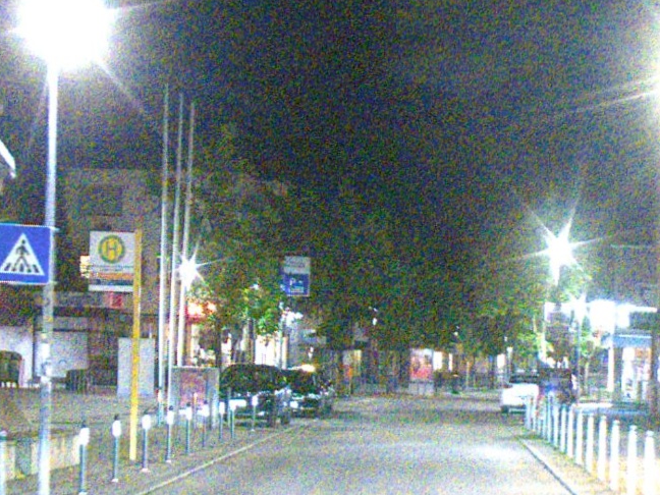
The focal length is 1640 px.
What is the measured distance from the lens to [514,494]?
21832 mm

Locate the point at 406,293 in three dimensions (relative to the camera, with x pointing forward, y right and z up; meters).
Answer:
(78.65, 3.67, -2.11)

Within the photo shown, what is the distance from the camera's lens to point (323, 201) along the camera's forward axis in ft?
260

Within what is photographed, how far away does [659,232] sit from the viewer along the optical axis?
65.1 m

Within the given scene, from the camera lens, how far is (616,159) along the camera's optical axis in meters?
74.2

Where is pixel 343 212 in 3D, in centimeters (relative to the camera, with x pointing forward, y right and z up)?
(7964, 69, 157)

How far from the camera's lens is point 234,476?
81.6 feet

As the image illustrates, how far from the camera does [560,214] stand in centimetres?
7775

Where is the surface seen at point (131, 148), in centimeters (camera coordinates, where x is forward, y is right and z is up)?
(8153, -947, 450)

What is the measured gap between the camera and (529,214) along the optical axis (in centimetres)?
7771

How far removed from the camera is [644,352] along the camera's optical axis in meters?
72.6

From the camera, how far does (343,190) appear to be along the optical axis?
80.5 metres
